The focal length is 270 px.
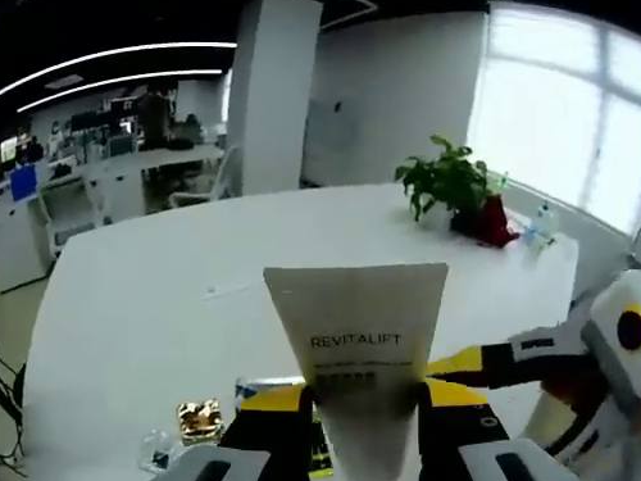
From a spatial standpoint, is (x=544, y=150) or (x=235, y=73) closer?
(x=544, y=150)

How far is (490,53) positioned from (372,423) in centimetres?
288.9

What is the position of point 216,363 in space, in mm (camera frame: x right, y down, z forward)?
(-173, 193, 383)

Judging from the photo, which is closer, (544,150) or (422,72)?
(544,150)

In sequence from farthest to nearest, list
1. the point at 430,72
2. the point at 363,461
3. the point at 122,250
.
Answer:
the point at 430,72, the point at 122,250, the point at 363,461

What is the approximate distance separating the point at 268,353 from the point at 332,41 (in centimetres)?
415.2

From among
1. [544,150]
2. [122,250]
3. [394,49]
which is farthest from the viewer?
[394,49]

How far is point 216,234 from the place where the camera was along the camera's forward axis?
795 millimetres

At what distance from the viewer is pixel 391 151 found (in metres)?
2.882

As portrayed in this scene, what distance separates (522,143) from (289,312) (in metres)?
2.562

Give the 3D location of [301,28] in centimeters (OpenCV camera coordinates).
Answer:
(-27.9, -234.8, 234.1)

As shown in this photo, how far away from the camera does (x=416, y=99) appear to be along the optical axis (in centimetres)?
247.0

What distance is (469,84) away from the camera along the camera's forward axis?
77.80 inches

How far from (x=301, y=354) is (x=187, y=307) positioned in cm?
48.5

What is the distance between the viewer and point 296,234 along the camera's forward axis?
834mm

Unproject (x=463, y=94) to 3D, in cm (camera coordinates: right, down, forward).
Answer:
(130.8, -143.1, 206.0)

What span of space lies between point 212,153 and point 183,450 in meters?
2.539

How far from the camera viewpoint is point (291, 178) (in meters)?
3.229

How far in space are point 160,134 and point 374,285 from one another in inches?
172.06

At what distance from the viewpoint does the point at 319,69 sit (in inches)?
136.26

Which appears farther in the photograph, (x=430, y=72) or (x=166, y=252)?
(x=430, y=72)

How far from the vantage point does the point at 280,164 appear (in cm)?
305.4

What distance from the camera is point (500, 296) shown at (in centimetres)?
59.8
